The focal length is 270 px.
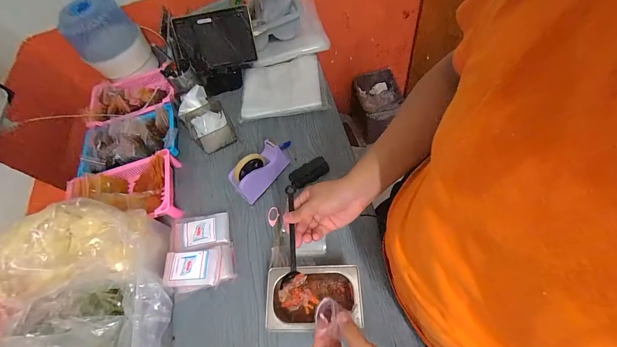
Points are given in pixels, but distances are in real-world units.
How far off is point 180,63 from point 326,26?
0.702 m

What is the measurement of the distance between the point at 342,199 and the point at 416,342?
1.095 ft

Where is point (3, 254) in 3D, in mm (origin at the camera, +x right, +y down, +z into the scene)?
(-575, 153, 513)

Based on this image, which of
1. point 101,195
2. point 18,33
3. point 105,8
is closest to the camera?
point 101,195

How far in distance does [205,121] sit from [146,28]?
1.856ft

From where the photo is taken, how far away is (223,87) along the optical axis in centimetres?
94.2

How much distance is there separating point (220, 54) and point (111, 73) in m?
0.422

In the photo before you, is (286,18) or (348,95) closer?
(286,18)

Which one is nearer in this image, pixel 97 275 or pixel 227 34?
pixel 97 275

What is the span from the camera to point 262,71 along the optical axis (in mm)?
930

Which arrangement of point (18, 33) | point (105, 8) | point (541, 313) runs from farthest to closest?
point (18, 33), point (105, 8), point (541, 313)

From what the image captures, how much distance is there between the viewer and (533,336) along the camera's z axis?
0.208 m

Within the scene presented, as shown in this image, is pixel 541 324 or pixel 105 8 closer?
pixel 541 324

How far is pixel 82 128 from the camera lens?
0.876m

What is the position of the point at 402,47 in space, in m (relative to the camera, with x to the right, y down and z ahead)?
(0.534, -0.712, 1.539)

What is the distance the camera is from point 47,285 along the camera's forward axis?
558 mm

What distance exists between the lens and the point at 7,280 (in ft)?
1.730

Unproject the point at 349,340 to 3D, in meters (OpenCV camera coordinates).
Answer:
(0.060, 0.241, 0.395)

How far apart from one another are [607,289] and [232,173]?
25.20 inches

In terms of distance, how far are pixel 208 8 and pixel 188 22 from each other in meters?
0.277

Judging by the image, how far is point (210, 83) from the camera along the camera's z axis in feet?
3.035

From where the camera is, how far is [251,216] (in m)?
0.719

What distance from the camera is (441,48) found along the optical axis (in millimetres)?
1329
